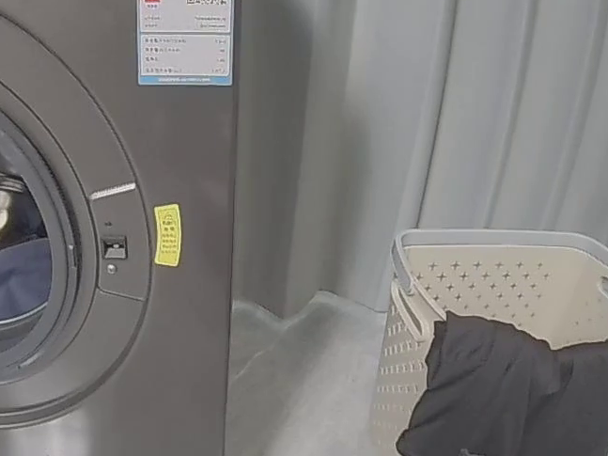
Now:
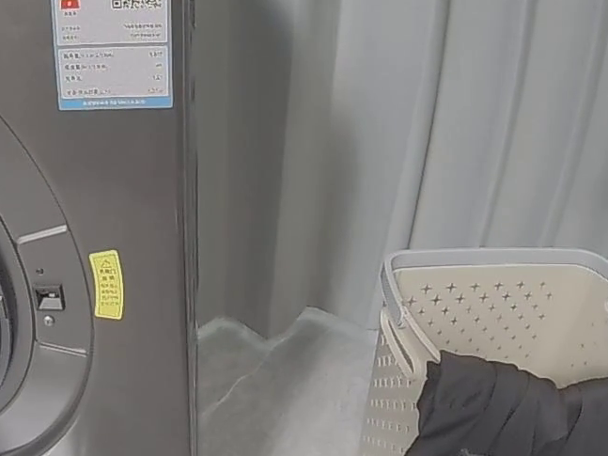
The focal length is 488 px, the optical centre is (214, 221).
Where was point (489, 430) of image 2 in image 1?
[488, 381]
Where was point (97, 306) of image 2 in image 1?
[157, 255]
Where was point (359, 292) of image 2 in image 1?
[369, 273]
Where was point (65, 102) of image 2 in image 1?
[143, 78]
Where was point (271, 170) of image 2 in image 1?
[289, 157]
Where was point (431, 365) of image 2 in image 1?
[438, 324]
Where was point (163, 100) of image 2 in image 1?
[225, 79]
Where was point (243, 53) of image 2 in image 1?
[266, 47]
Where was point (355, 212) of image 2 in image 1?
[366, 198]
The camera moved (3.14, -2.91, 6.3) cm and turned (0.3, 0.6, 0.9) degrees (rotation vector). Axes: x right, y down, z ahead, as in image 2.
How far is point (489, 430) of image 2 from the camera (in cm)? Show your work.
In image 1: (488, 381)
Lens distortion: too large to triangulate
Depth ≈ 40.1 cm
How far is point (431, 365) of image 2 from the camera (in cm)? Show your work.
In image 1: (438, 324)
Lens distortion: too large to triangulate
Depth ≈ 44.9 cm
